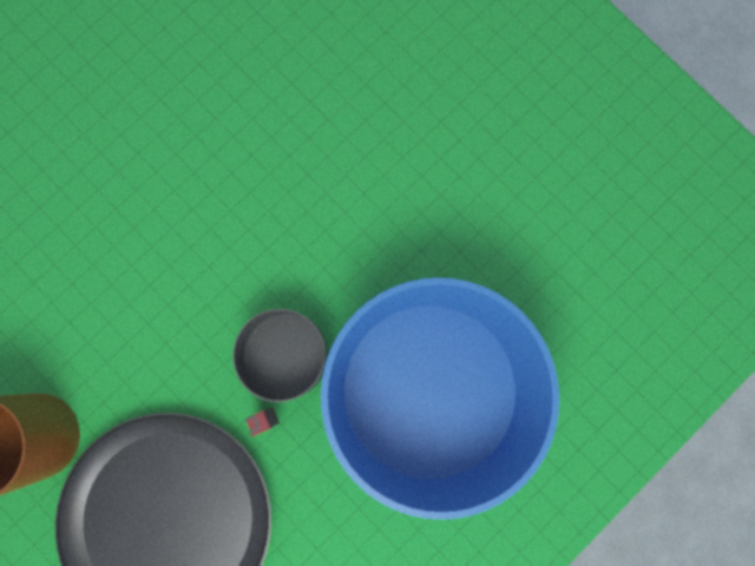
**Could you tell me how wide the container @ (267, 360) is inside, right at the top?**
Roughly 69mm

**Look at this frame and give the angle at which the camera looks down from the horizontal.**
Roughly 83°

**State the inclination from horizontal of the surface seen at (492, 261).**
Roughly 0°

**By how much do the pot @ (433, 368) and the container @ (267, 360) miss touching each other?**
Roughly 8mm

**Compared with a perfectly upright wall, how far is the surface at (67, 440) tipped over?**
Roughly 1°

